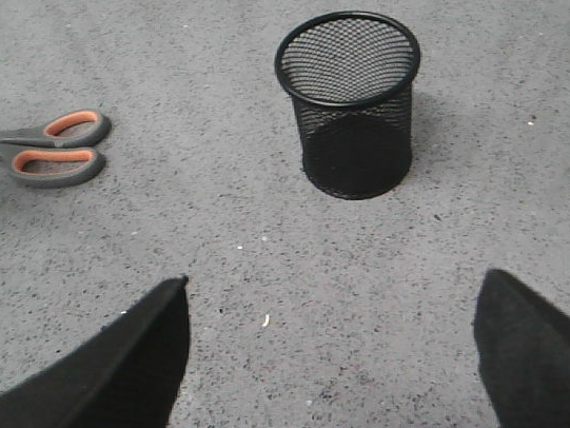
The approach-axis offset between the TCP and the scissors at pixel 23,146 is 29.9 centimetres.
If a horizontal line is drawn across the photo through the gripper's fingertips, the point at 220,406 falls below it.
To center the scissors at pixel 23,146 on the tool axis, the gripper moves 24.4 centimetres to the left and 5.5 centimetres down.
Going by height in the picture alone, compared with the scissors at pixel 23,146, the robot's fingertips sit lower.
